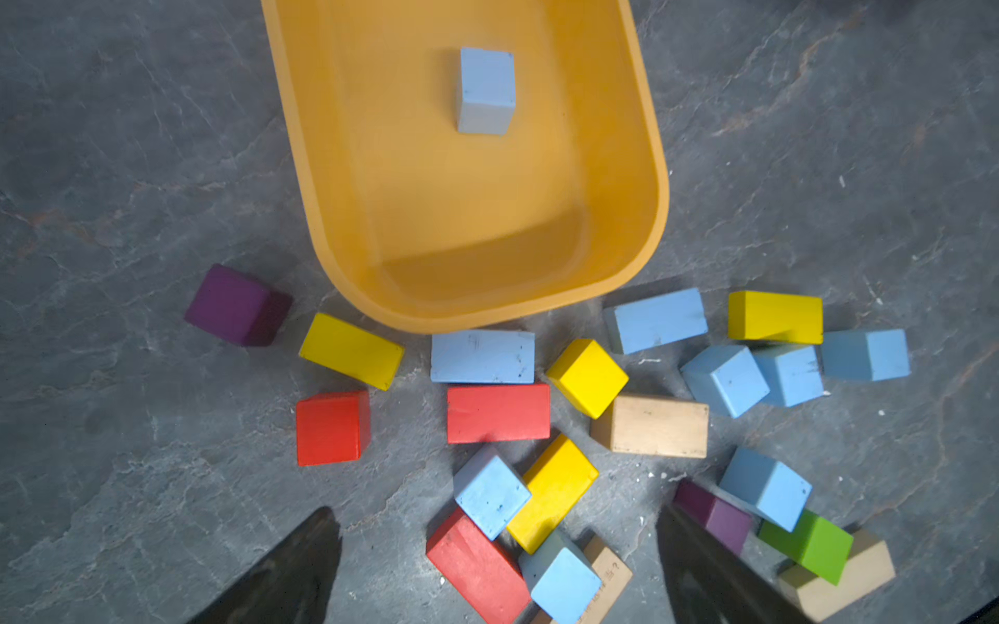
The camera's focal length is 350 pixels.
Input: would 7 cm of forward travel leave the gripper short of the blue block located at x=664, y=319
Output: yep
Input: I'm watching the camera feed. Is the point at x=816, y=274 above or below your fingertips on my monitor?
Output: above
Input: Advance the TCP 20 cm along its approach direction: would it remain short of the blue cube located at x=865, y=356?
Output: nope
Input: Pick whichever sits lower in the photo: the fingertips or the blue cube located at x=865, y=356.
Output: the fingertips
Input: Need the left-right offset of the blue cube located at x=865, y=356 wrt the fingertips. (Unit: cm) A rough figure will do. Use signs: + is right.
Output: 24
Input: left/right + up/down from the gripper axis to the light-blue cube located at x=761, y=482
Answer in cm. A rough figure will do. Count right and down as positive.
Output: 16, 9
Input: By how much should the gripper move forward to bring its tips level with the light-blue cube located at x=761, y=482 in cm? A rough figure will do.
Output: 8
